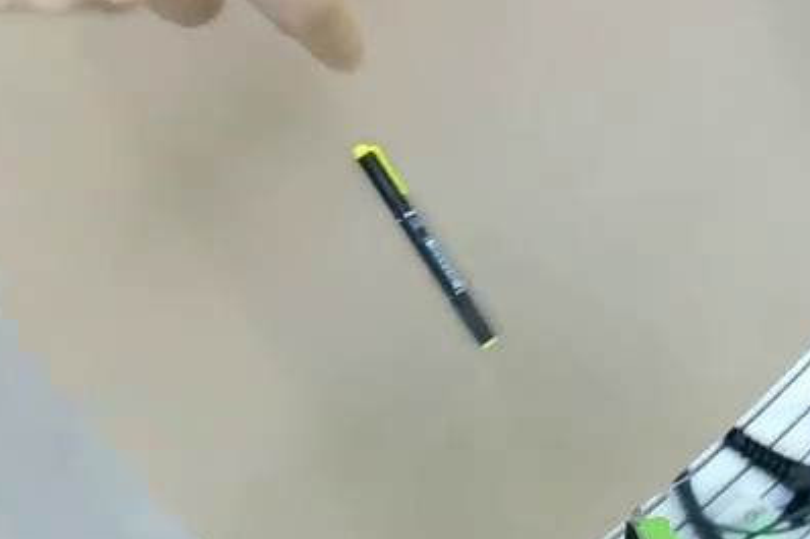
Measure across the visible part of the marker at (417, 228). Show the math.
Real size ≈ 13.4 cm
Opposite edges: (363, 145), (494, 344)
Size in the image = √((494 − 363)² + (344 − 145)²) = 238 px
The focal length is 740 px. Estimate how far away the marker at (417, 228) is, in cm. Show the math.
Distance from the camera = focal length × real size / size in the image = 740 × 13.4 / 238 = 41.7 cm
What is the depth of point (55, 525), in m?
1.458
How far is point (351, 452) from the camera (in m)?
0.432
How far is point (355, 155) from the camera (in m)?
0.413
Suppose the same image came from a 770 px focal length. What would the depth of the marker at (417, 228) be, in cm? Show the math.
Distance from the camera = focal length × real size / size in the image = 770 × 13.4 / 238 = 43.4 cm
